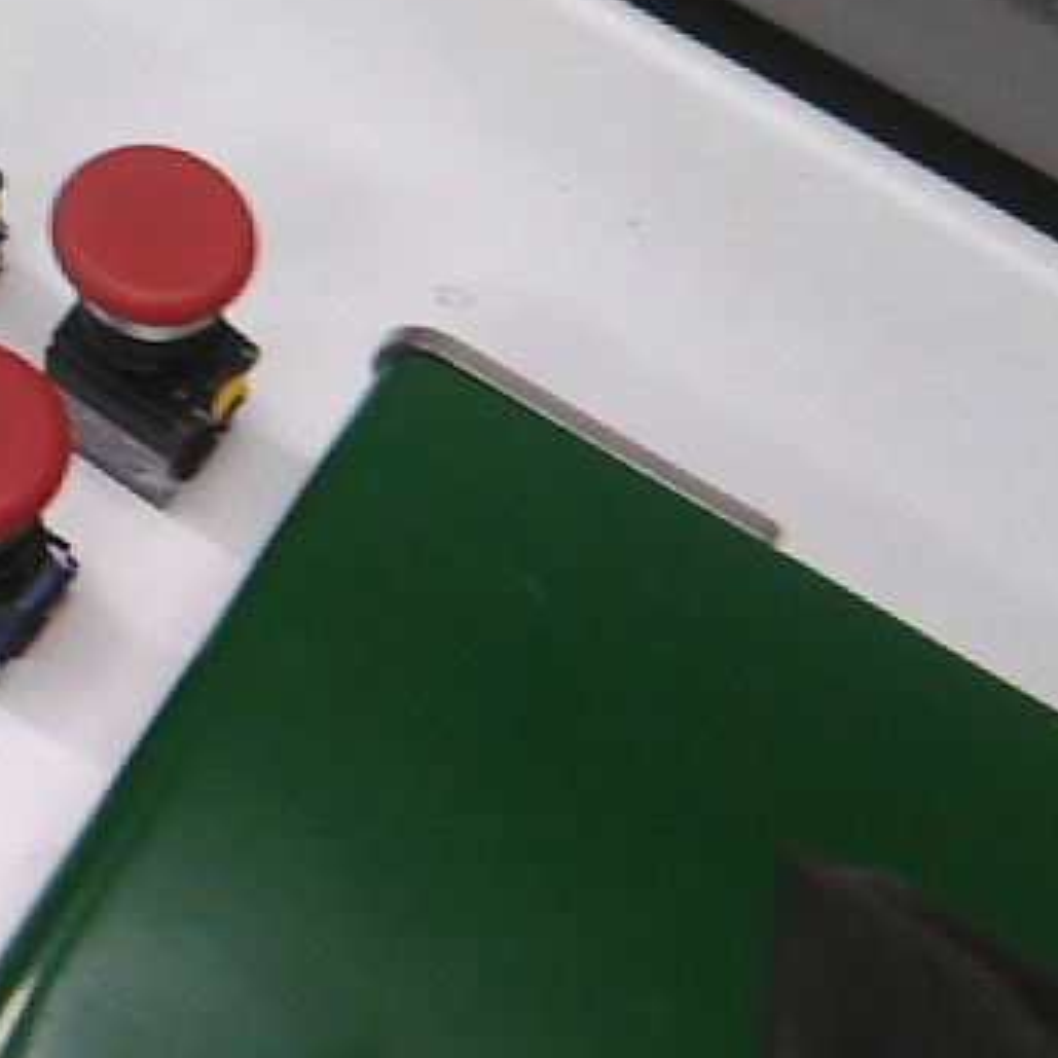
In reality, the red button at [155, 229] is 3.6 centimetres wide.
